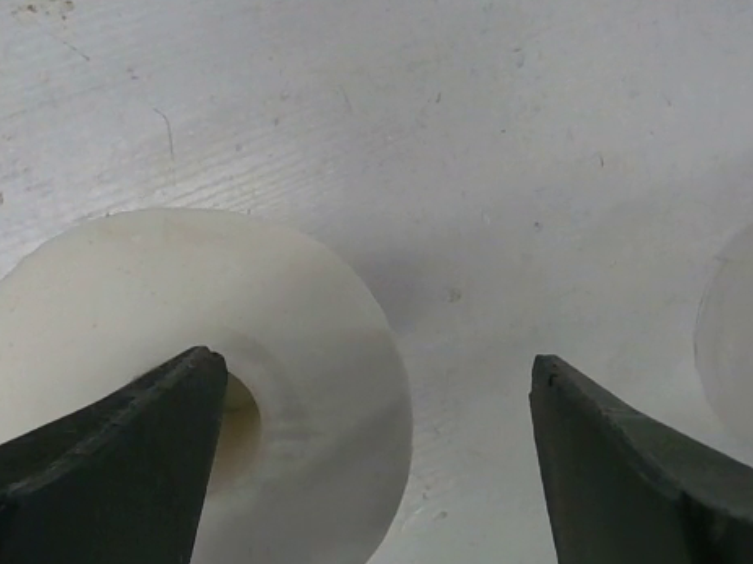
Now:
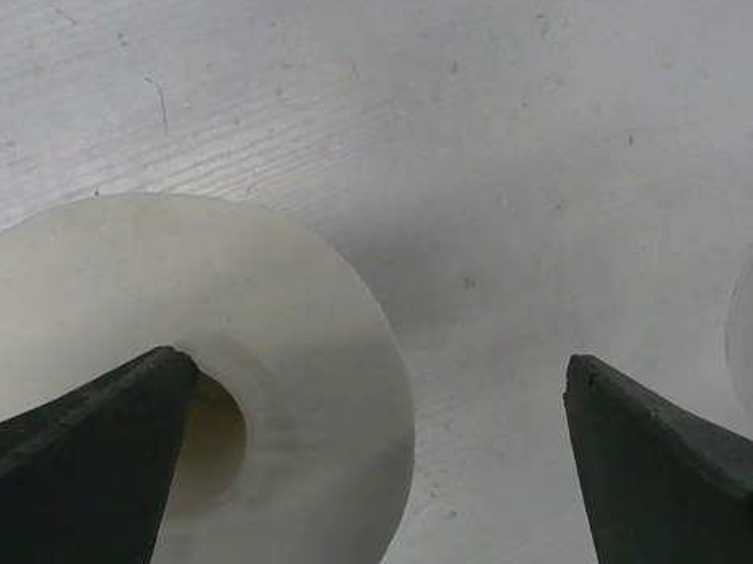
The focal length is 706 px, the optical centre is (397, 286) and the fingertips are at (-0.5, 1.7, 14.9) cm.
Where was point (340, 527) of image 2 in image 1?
[344, 508]
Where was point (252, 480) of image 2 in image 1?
[267, 465]
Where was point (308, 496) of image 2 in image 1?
[314, 479]
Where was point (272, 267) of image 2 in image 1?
[283, 273]
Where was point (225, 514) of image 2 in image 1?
[242, 497]
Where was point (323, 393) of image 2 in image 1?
[330, 386]
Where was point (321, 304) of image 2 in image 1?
[328, 306]
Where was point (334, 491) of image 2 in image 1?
[337, 474]
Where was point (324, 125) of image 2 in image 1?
[319, 151]
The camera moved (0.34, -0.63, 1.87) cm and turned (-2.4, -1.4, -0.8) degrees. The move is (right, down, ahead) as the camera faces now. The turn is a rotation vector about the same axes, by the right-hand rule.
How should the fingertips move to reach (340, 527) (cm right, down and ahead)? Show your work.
Match in image 1: (344, 508)
Lens distortion: small
Without the rotation = (344, 508) rotated by (2.4, 1.4, 0.8) degrees = (359, 475)
Shift in y = 475 - 527 = -52 px
Pixels from centre = 475 - 286 = 189 px
Depth = (focal length × move down - pixels from centre × move ahead) / shift = (706 × (-0.63) - 189 × 1.87) / (-52) = (-444.78 - 353.43) / (-52) = -798.21 / (-52) = 15.4 cm
Right of the camera = (x - centre x) × depth / focal length = (340 - 397) × 15.4 / 706 = -1.2 cm
Down from the camera = (y - centre y) × depth / focal length = (527 - 286) × 15.4 / 706 = 5.3 cm
From the fingertips = (right, down, depth) - fingertips = (-1.2, 5.3, 15.4) - (-0.5, 1.7, 14.9) = (-0.7, 3.6, 0.5) cm
Between the fingers? no
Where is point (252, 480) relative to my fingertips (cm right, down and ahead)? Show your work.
Match in image 1: (267, 465)
Lens distortion: small
Without the rotation = (267, 465) rotated by (2.4, 1.4, 0.8) degrees = (284, 431)
Shift in y = 431 - 480 = -49 px
Pixels from centre = 431 - 286 = 145 px
Depth = (focal length × move down - pixels from centre × move ahead) / shift = (706 × (-0.63) - 145 × 1.87) / (-49) = (-444.78 - 271.15) / (-49) = -715.93 / (-49) = 14.6 cm
Right of the camera = (x - centre x) × depth / focal length = (252 - 397) × 14.6 / 706 = -3.0 cm
Down from the camera = (y - centre y) × depth / focal length = (480 - 286) × 14.6 / 706 = 4.0 cm
From the fingertips = (right, down, depth) - fingertips = (-3.0, 4.0, 14.6) - (-0.5, 1.7, 14.9) = (-2.5, 2.3, -0.3) cm
Between the fingers? maybe
